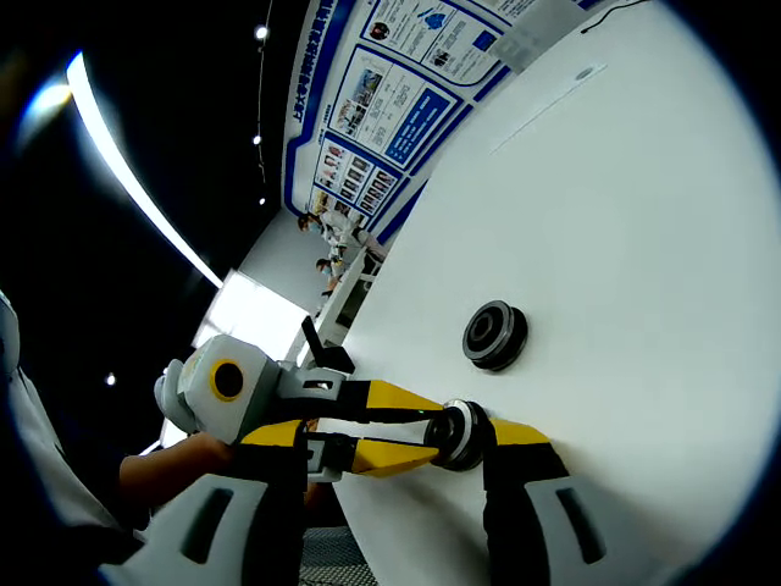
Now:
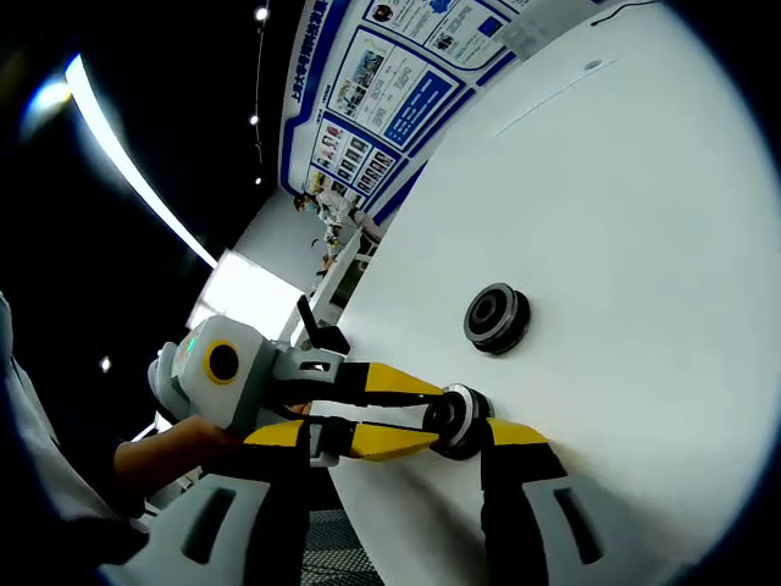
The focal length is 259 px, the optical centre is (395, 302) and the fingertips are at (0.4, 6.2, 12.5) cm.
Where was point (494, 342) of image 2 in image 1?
[492, 359]
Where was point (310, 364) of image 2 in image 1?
[313, 382]
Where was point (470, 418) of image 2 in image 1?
[469, 432]
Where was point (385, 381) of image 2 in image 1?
[386, 398]
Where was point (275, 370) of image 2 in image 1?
[279, 388]
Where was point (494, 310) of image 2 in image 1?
[491, 328]
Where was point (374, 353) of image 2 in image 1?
[376, 372]
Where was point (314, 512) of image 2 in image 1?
[318, 528]
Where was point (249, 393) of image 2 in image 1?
[254, 410]
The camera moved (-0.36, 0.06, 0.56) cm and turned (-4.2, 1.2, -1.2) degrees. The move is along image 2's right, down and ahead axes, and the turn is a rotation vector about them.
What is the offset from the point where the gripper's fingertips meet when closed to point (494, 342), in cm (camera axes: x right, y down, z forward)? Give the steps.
Match in image 1: (492, 359)
Lens distortion: small
Without the rotation = (492, 359) rotated by (4.2, -1.2, 1.2) degrees = (484, 341)
Disparity in x = 484 − 494 = -10 px
Pixels from centre = 484 − 395 = 89 px
Depth = (focal length × move right − pixels from centre × move ahead) / disparity = (259 × (-0.36) − 89 × 0.56) / (-10) = (-93.24 − 49.84) / (-10) = -143.08 / (-10) = 14.3 cm
Right of the camera ≈ 5.8 cm
Down from the camera ≈ 2.3 cm
Offset = (right, down, depth) − fingertips = (5.8, 2.3, 14.3) − (0.4, 6.2, 12.5) = (5.4, -3.9, 1.8) cm
Between the fingers? no
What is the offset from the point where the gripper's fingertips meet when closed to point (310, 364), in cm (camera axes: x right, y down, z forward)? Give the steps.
Match in image 1: (313, 382)
Lens distortion: small
Without the rotation = (313, 382) rotated by (4.2, -1.2, 1.2) degrees = (307, 360)
Disparity in y = 360 − 364 = -4 px, too small to triangulate
Depth ≈ 17.0 cm
Right of the camera ≈ -5.9 cm
Down from the camera ≈ 4.3 cm
Offset = (right, down, depth) − fingertips = (-5.9, 4.3, 17.0) − (0.4, 6.2, 12.5) = (-6.3, -1.9, 4.5) cm
Between the fingers? no
